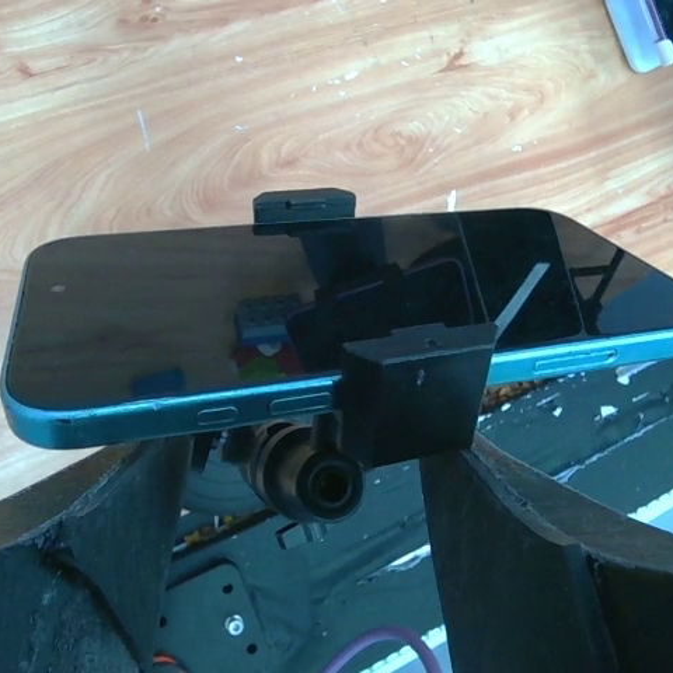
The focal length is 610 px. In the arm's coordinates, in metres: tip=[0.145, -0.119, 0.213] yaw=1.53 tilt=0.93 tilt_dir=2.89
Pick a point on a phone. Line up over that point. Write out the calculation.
Phone: pixel (181, 330)
Going straight down, the gripper lands at: (304, 413)
Error right in the picture ≈ -0.032 m
Error up in the picture ≈ 0.019 m
Picture right, in the arm's axes = (cos(yaw), sin(yaw)) = (cos(1.53), sin(1.53)) = (0.041, 0.999)
Picture up, in the arm's axes = (-sin(yaw), cos(yaw)) = (-0.999, 0.041)
Move = error right × picture right + error up × picture up = -0.032 × (0.041, 0.999) + 0.019 × (-0.999, 0.041) = (-0.020, -0.031) m
Goal = tip + move = (0.145, -0.119) + (-0.020, -0.031) = (0.125, -0.150) m
Length of the move = √((-0.020)² + (-0.031)²) = 0.037 m
Lined up already (within 0.02 m)? 0.037 ≥ 0.02, so no
